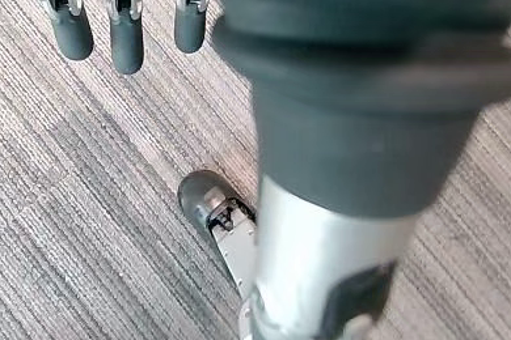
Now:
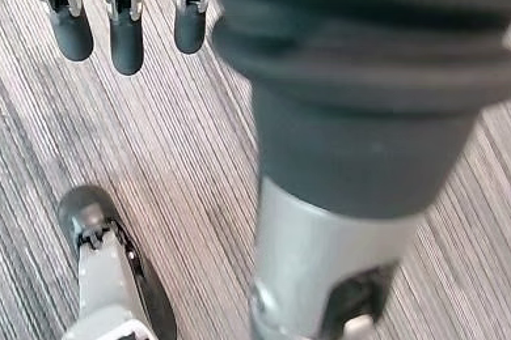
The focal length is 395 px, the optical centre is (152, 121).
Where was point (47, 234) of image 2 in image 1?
[174, 225]
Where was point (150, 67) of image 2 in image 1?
hidden
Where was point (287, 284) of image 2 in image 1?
on the gripper
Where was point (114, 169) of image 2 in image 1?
[216, 150]
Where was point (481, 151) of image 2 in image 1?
out of view
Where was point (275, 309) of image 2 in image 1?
on the gripper
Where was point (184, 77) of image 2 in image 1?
hidden
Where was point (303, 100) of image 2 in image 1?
on the gripper
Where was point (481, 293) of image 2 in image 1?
out of view
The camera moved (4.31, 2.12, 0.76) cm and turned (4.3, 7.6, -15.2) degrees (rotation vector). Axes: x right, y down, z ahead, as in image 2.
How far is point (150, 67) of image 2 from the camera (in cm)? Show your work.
Match in image 1: hidden, so can't triangulate
Estimated depth ≈ 43.9 cm
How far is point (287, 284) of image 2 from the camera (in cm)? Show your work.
Match in image 1: it moves with the camera, so can't triangulate
Estimated depth ≈ 6.5 cm
